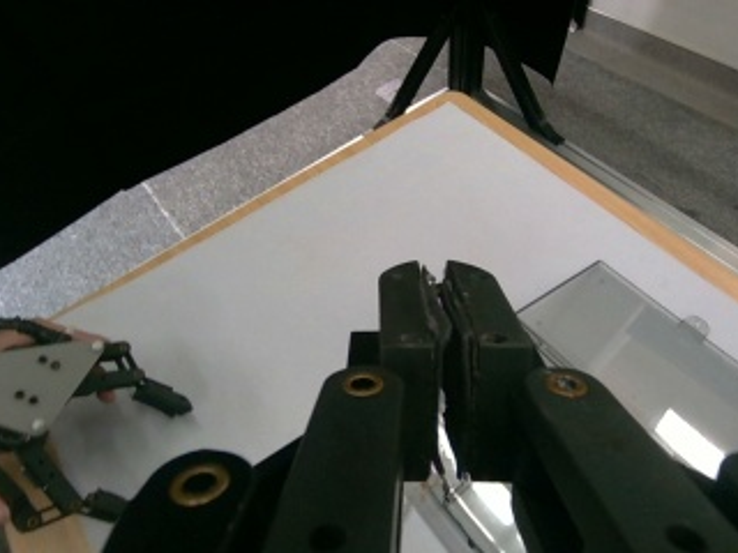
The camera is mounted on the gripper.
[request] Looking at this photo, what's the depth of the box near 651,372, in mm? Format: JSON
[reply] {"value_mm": 375}
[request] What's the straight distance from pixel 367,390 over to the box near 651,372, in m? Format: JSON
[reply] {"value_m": 0.379}
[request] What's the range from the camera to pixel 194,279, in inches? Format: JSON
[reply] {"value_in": 18.7}
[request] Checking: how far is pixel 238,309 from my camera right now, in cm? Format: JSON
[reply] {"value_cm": 45.1}
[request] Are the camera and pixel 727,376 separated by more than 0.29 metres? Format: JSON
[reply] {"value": true}
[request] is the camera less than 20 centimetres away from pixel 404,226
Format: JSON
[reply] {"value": false}
